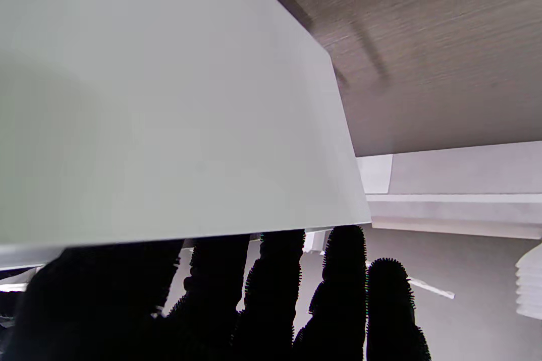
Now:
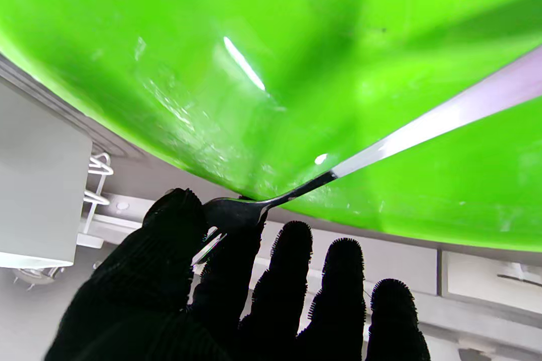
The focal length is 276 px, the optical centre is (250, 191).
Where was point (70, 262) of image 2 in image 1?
[373, 216]
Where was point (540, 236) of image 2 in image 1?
out of view
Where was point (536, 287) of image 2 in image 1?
out of view
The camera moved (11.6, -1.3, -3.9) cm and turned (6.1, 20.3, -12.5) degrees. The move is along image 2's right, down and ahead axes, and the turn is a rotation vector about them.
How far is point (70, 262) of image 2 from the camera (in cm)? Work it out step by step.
In image 1: (373, 216)
Lens distortion: small
Corrected for the turn = (373, 216) rotated by (-6.1, -20.3, 12.5) degrees = (259, 257)
Disparity in x = 259 - 70 = 189 px
Pixels from centre = 259 - 250 = 9 px
Depth = (focal length * move right - pixels from centre * move ahead) / disparity = (276 * 11.6 - 9 * (-3.9)) / 189 = (3201.6 - (-35.1)) / 189 = 3236.7 / 189 = 17.1 cm
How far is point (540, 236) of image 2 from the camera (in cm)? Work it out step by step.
In image 1: out of view, so can't triangulate
Depth: about 8.6 cm
